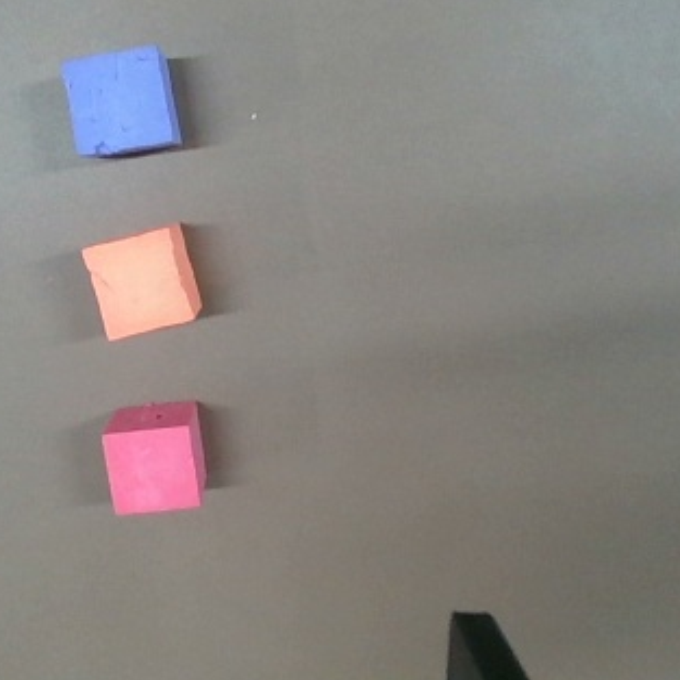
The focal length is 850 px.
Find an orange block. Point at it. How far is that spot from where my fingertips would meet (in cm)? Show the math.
Where the fingertips would meet: at (201, 660), depth: about 16.4 cm
Orange block: at (144, 281), depth: about 54.1 cm
Ahead = object depth - fingertip depth = 54.1 - 16.4 = 37.7 cm
Right of the fingertips: about -6.0 cm
Down from the fingertips: about -10.1 cm
Distance = sqrt(ahead^2 + right^2 + down^2) = sqrt(37.7^2 + (-6.0)^2 + (-10.1)^2) = 39.5 cm
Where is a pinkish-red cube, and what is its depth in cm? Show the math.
Pixel: (153, 461)
Opposite edges: (147, 404), (162, 512)
Apparent size = sqrt((162 - 147)^2 + (512 - 404)^2) = 109 px
Actual size: about 7.7 cm
Depth = focal length * actual size / apparent size = 850 * 7.7 / 109 = 60.0 cm
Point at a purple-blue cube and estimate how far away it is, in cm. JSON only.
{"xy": [124, 103], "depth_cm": 52.3}
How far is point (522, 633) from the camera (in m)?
0.656
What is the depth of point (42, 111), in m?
0.580
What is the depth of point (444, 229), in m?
0.594
